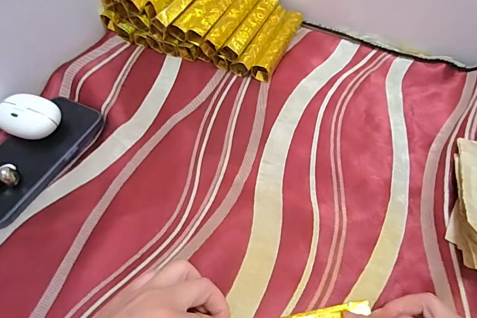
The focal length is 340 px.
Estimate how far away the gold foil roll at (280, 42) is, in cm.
46.4
